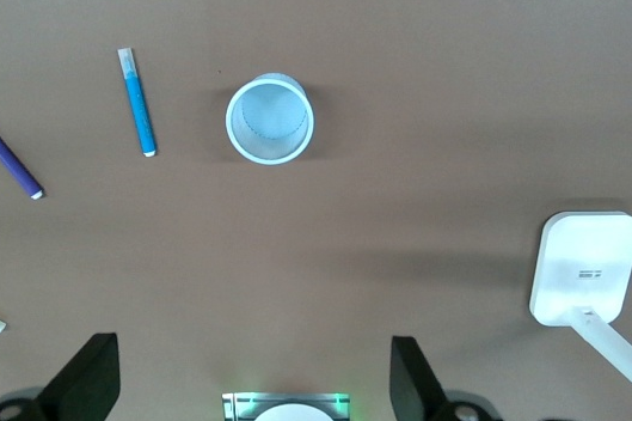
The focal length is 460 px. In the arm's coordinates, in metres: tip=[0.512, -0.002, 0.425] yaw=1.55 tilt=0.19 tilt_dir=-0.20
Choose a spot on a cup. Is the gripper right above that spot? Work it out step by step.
Cup: at (270, 116)
Going straight down, the gripper lands at: (290, 124)
Gap right in the picture ~ -0.024 m
Gap up in the picture ~ 0.009 m
Picture right, in the arm's axes = (cos(yaw), sin(yaw)) = (cos(1.55), sin(1.55)) = (0.021, 1.000)
Picture up, in the arm's axes = (-sin(yaw), cos(yaw)) = (-1.000, 0.021)
Move = gap right * picture right + gap up * picture up = -0.024 * (0.021, 1.000) + 0.009 * (-1.000, 0.021) = (-0.010, -0.024) m
Target = tip + move = (0.512, -0.002) + (-0.010, -0.024) = (0.502, -0.026) m
Length of the move = sqrt((-0.010)**2 + (-0.024)**2) = 0.026 m
Lined up (within 0.02 m)? 0.026 >= 0.02, so no
